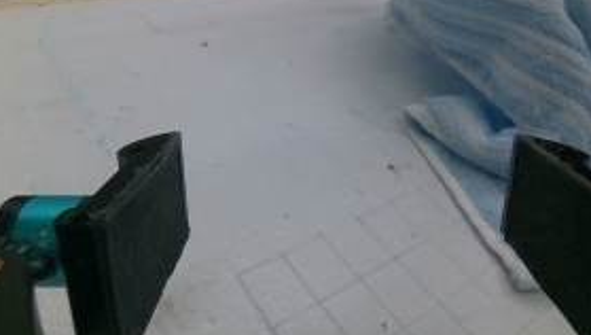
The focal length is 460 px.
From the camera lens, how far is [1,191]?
186mm

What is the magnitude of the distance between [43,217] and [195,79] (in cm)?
20.5

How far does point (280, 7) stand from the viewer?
377 mm

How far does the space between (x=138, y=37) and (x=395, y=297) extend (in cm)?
23.4

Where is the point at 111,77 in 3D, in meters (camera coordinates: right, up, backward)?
(-0.105, 0.051, -0.260)

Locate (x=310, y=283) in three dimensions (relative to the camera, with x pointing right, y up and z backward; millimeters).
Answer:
(6, -42, -173)

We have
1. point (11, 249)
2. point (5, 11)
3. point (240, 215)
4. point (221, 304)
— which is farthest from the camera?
point (5, 11)

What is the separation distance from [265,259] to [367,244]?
0.043 m

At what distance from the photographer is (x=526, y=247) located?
95mm

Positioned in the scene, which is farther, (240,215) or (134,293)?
(240,215)

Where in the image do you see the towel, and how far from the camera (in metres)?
(539, 54), 0.220 metres

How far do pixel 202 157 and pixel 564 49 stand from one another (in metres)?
0.179

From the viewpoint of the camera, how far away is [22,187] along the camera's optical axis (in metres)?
0.189

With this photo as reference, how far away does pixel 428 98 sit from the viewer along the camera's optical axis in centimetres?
27.1

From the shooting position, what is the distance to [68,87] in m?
0.247

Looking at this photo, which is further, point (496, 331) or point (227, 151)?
point (227, 151)

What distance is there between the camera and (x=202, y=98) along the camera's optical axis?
256 millimetres

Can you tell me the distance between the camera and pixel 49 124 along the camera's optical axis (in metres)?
0.221
